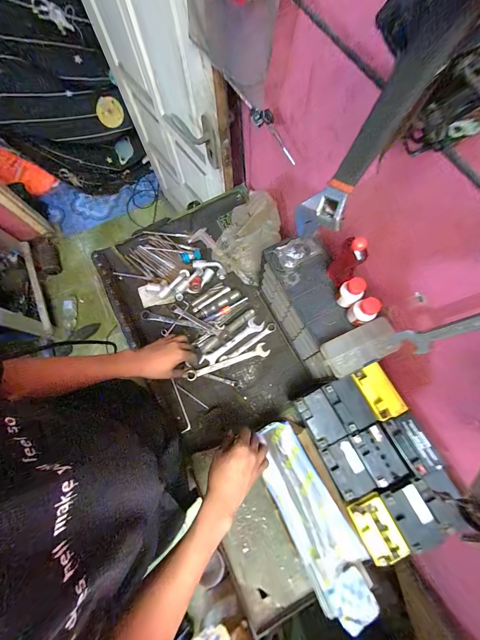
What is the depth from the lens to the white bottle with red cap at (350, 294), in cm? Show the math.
Edges: (336, 301), (365, 282)
Physical size across the view ~ 6.5 cm
Apparent size = sqrt((365 - 336)**2 + (301 - 282)**2) = 35 px
Focal length ~ 260 px
Depth = focal length * physical size / apparent size = 260 * 6.5 / 35 = 48.3 cm
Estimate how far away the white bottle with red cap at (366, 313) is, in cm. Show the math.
Edges: (347, 318), (382, 303)
Physical size across the view ~ 6.7 cm
Apparent size = sqrt((382 - 347)**2 + (318 - 303)**2) = 38 px
Depth = focal length * physical size / apparent size = 260 * 6.7 / 38 = 45.8 cm
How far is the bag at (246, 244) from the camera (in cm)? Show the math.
Edges: (268, 193), (228, 271)
Physical size across the view ~ 24.1 cm
Apparent size = sqrt((268 - 228)**2 + (271 - 193)**2) = 88 px
Depth = focal length * physical size / apparent size = 260 * 24.1 / 88 = 71.2 cm
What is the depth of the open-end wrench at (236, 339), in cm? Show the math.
Edges: (199, 364), (263, 321)
Physical size across the view ~ 21.0 cm
Apparent size = sqrt((263 - 199)**2 + (364 - 321)**2) = 77 px
Depth = focal length * physical size / apparent size = 260 * 21.0 / 77 = 70.9 cm
